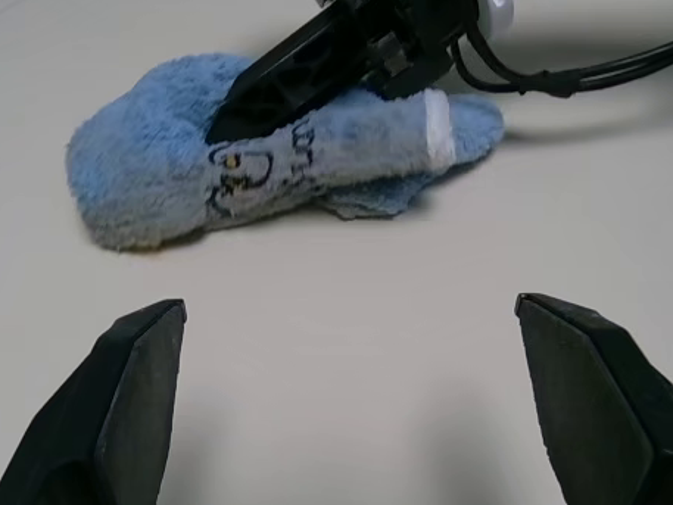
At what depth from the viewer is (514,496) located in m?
0.164

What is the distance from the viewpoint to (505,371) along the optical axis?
0.195 metres

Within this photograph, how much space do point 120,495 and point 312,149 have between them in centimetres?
17.0

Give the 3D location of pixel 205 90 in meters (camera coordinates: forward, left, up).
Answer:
(0.244, 0.055, 0.067)

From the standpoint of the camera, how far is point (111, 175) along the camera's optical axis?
23.3 centimetres

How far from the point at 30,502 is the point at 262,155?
181mm

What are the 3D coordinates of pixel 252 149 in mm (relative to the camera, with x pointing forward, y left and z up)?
(233, 34, 41)

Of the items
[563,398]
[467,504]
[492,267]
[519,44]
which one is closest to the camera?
[563,398]

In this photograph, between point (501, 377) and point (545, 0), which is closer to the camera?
point (501, 377)

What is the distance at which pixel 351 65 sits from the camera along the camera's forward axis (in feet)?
0.783

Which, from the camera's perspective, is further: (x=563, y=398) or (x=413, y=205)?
(x=413, y=205)

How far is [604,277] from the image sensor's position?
0.724ft

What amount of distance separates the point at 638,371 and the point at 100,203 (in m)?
0.208

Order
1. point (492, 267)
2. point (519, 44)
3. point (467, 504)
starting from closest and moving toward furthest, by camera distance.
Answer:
point (467, 504), point (492, 267), point (519, 44)

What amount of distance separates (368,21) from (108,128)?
0.369 ft

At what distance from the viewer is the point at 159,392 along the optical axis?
0.339ft

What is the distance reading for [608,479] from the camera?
0.086 meters

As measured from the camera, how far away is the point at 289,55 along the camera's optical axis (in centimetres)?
23.1

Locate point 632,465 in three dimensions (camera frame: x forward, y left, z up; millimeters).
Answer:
(80, -41, -30)

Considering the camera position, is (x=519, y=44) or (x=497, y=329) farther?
(x=519, y=44)

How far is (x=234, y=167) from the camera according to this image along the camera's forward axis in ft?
0.765

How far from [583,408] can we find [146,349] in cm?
7.4

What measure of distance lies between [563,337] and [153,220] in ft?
0.582
